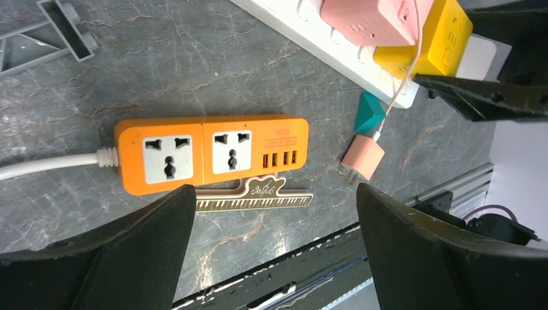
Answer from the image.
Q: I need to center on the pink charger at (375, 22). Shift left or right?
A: My answer: right.
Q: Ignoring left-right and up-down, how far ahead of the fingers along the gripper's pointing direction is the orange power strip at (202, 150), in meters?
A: 0.058 m ahead.
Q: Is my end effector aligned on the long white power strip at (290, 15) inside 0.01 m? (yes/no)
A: No
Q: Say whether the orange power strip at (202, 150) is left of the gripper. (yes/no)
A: Yes
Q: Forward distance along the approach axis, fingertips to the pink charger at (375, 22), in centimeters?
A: 13.5 cm.
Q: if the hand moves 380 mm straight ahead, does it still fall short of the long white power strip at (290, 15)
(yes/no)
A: No
